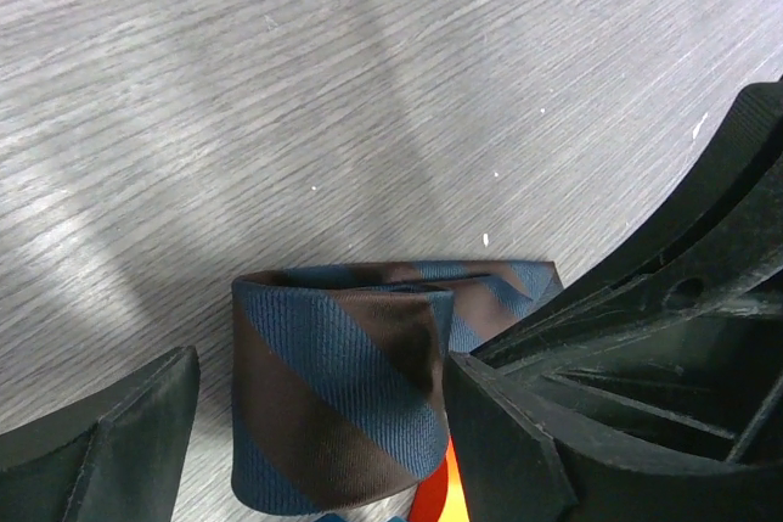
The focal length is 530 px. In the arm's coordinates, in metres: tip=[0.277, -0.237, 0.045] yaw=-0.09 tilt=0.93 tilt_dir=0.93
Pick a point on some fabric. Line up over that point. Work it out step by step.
Fabric: pixel (347, 329)
Going straight down, the gripper lands at: (315, 357)
Gap right in the image ≈ -0.004 m
Gap up in the image ≈ 0.012 m
Image right, in the arm's axes = (cos(yaw), sin(yaw)) = (cos(-0.09), sin(-0.09)) = (0.996, -0.090)
Image up, in the arm's axes = (-sin(yaw), cos(yaw)) = (0.090, 0.996)
Move = gap right * image right + gap up * image up = -0.004 * (0.996, -0.090) + 0.012 * (0.090, 0.996) = (-0.003, 0.012) m
Target = tip + move = (0.277, -0.237) + (-0.003, 0.012) = (0.274, -0.225) m
Length of the move = sqrt((-0.003)^2 + 0.012^2) = 0.012 m
Lined up before the move (within 0.02 m)? 0.012 < 0.02, so yes
